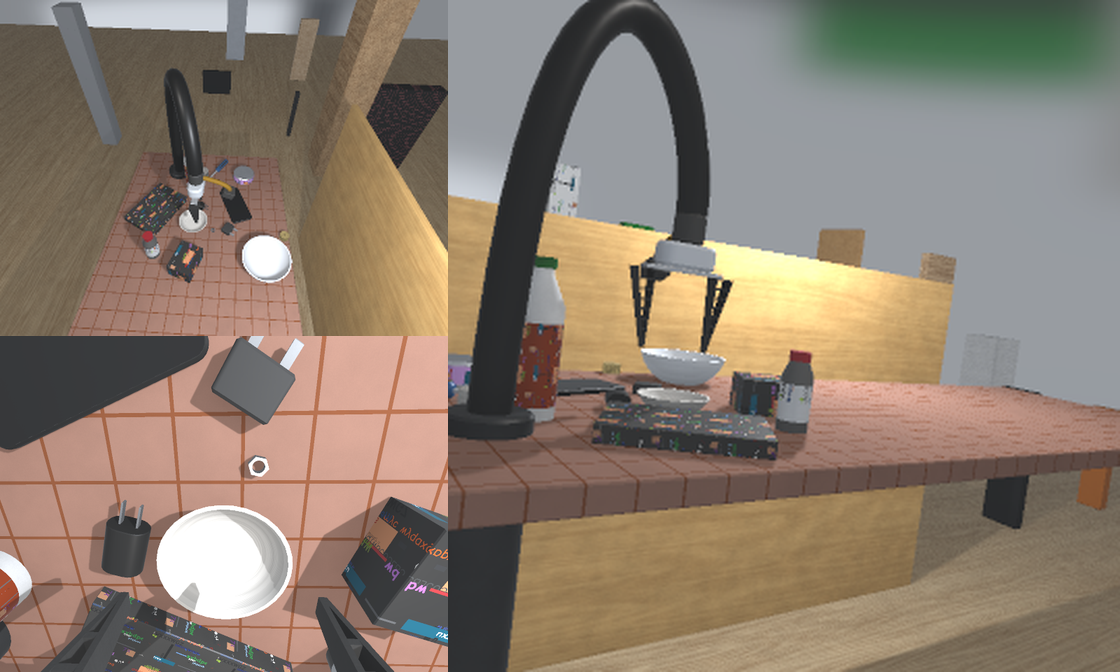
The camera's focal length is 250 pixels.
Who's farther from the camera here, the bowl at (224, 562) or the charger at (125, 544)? bowl
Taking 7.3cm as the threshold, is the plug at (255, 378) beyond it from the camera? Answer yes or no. Yes.
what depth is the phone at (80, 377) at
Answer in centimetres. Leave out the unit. 15.6
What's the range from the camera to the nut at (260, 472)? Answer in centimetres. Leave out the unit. 17.8
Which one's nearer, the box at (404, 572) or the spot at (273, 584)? box at (404, 572)
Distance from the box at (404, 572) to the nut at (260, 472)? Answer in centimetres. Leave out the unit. 10.8
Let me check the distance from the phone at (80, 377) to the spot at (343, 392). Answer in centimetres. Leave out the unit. 16.5
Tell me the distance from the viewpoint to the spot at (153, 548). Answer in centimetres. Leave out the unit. 21.0
